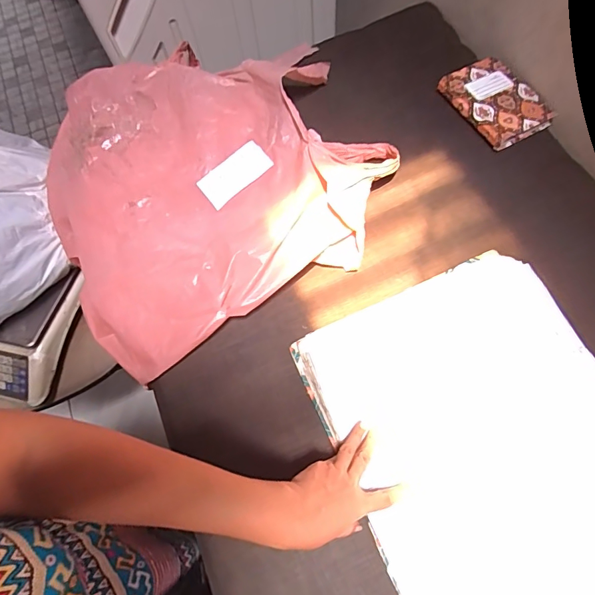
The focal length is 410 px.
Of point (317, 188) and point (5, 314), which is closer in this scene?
point (317, 188)

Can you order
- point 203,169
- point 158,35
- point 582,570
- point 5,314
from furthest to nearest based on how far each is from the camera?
point 158,35
point 5,314
point 203,169
point 582,570

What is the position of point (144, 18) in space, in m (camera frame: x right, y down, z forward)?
(-0.293, -0.535, 0.788)

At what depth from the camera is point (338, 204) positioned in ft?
1.760

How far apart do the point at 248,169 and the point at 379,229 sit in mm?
208

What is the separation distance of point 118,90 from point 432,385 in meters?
0.665

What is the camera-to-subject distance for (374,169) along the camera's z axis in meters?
0.566

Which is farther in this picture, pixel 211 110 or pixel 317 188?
pixel 211 110

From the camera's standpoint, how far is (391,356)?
1.706 feet

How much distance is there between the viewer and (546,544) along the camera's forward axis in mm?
442

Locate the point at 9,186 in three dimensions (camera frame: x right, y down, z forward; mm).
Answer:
(-511, -197, 728)

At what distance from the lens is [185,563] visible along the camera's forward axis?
50.8cm

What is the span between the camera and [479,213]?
0.584 m

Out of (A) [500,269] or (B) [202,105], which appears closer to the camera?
(A) [500,269]

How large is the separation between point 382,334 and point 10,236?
2.125 ft

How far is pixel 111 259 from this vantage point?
584mm

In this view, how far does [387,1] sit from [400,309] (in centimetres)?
69.5

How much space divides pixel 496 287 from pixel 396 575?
13.92 inches

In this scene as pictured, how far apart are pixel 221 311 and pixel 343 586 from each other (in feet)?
1.089

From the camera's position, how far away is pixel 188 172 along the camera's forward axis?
61.0 cm

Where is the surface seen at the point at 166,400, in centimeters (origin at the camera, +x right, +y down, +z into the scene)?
(-16.8, 13.1, 52.4)

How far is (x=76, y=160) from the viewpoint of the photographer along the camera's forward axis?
24.97 inches

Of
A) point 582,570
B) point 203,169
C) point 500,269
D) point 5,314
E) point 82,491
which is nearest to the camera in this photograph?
point 82,491
